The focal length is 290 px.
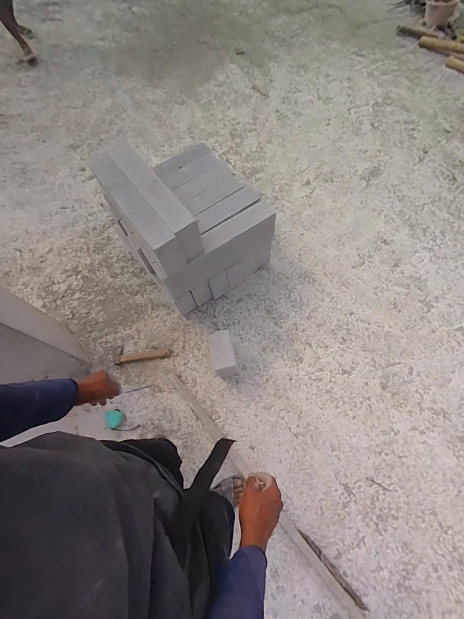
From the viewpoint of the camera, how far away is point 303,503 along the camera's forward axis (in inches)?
48.76

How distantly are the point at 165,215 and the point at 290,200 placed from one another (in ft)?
3.700

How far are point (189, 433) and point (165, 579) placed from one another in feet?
3.710

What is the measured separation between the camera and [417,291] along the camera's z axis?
63.34 inches

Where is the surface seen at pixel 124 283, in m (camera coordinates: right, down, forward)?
(-0.661, -0.163, 1.796)

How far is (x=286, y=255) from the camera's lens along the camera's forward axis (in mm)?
1760

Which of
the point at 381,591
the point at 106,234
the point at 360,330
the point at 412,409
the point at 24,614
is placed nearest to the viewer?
the point at 24,614

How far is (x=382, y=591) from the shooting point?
3.631 feet

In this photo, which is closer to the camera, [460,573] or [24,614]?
[24,614]

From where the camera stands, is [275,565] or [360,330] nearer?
[275,565]

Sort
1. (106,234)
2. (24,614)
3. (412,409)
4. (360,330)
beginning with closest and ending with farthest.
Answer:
(24,614) < (412,409) < (360,330) < (106,234)

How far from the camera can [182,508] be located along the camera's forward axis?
0.419 metres

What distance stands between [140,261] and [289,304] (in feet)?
3.246

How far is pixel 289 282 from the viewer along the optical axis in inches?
66.17

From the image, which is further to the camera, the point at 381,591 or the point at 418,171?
the point at 418,171

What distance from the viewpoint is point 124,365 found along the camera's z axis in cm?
156.4

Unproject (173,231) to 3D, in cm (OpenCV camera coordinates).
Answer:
(-22.4, -30.1, 112.1)

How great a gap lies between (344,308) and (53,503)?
1.560 m

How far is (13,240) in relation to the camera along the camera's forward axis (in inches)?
82.47

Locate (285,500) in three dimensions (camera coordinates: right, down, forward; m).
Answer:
(0.230, 0.814, 1.245)

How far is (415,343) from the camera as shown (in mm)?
1495

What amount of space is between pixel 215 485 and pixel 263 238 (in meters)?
1.139

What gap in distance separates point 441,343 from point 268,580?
1329 mm
